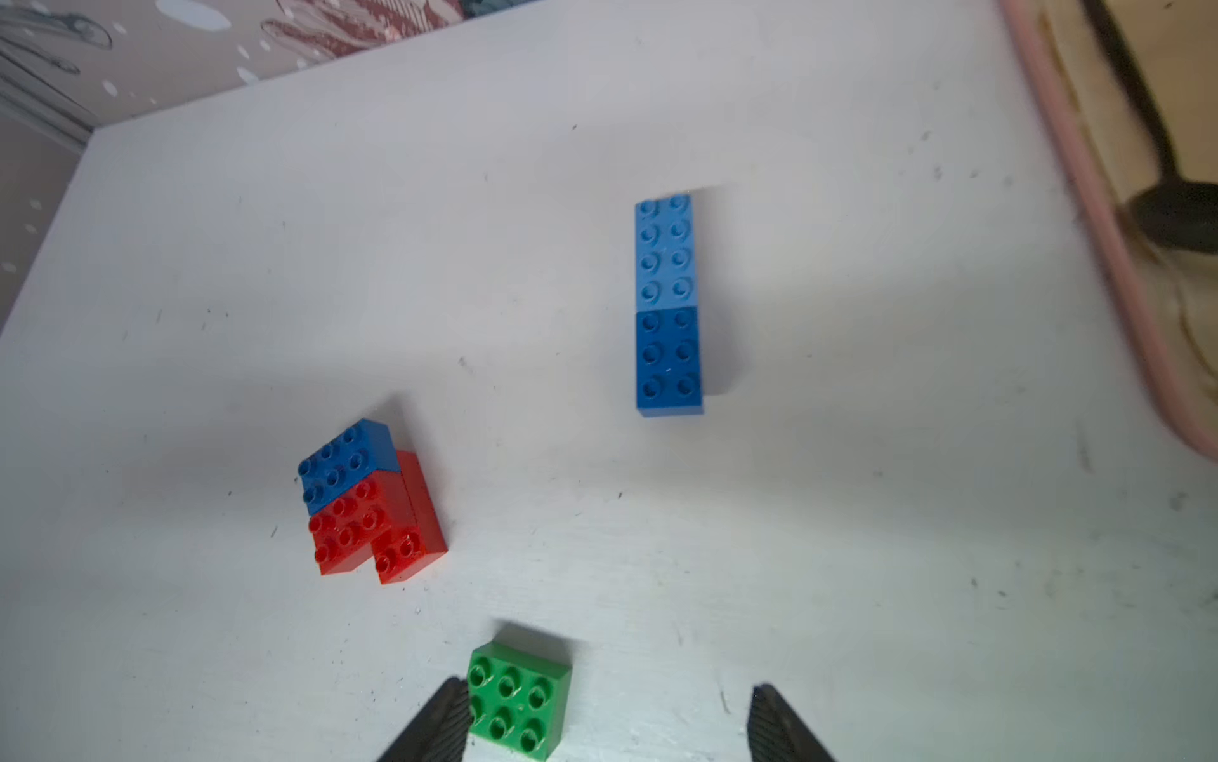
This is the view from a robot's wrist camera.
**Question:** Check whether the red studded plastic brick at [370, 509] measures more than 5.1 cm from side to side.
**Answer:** No.

